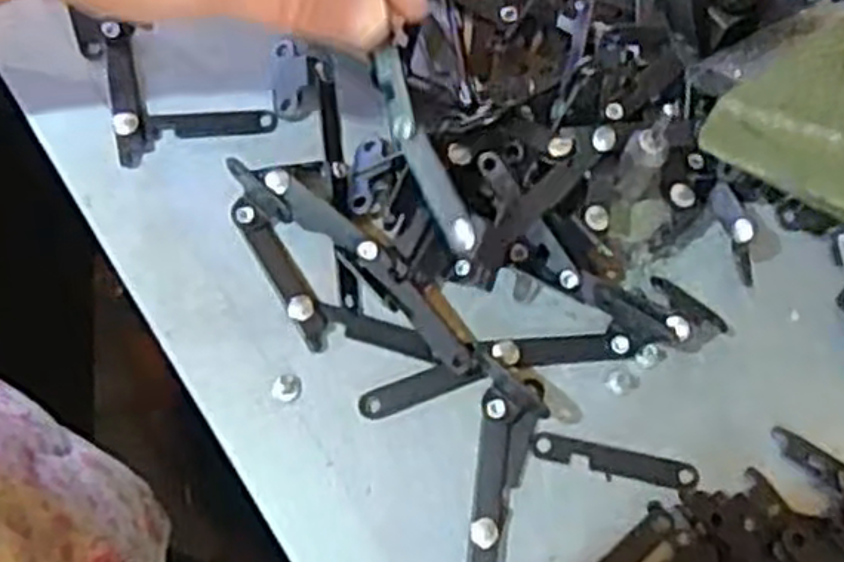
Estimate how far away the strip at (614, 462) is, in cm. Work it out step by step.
Edge pixels: (533, 445), (699, 480)
Real size ≈ 5.3 cm
Apparent size = √((699 - 533)² + (480 - 445)²) = 170 px
Focal length ≈ 1010 px
Depth = focal length × real size / apparent size = 1010 × 5.3 / 170 = 31.5 cm
